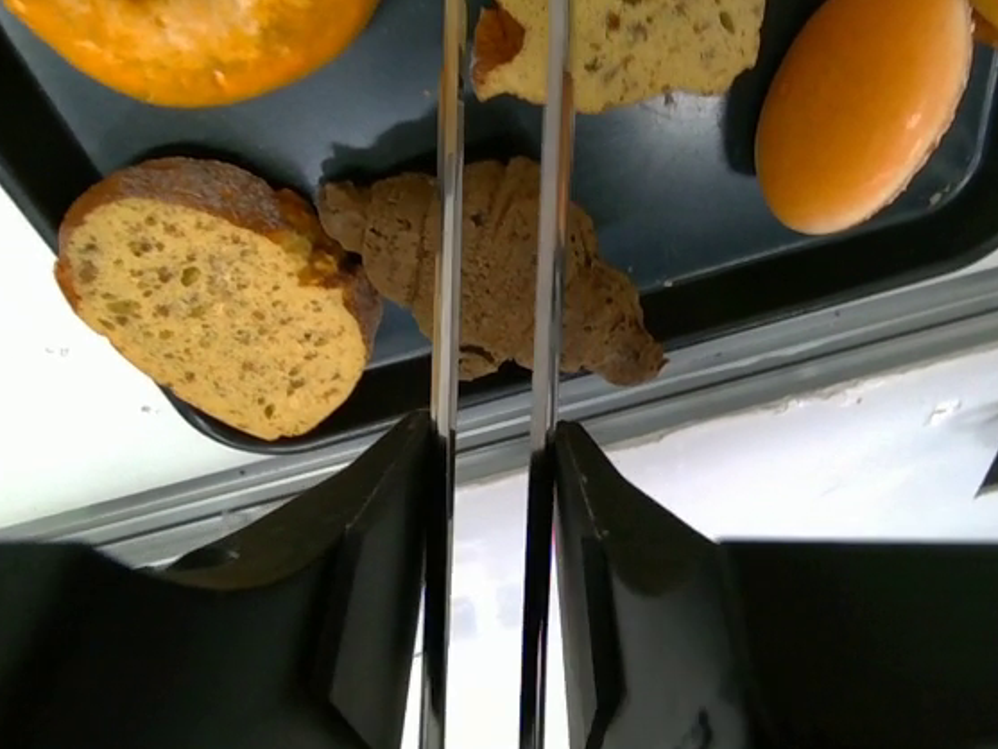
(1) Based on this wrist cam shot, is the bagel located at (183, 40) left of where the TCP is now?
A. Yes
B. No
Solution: A
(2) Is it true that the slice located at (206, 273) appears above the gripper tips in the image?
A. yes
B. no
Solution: A
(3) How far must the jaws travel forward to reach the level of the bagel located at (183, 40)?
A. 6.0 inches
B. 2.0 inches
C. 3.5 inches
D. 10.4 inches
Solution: C
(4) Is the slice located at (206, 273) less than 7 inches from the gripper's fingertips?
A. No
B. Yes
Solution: B
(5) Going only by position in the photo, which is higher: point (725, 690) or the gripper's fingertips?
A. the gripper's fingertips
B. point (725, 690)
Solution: A
